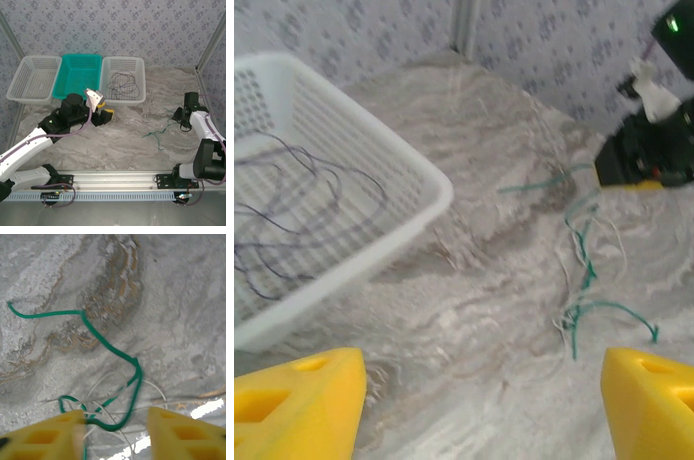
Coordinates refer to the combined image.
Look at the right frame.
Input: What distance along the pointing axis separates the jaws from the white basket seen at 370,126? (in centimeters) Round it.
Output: 37 cm
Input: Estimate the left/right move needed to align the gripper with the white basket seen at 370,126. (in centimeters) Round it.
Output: 13 cm left
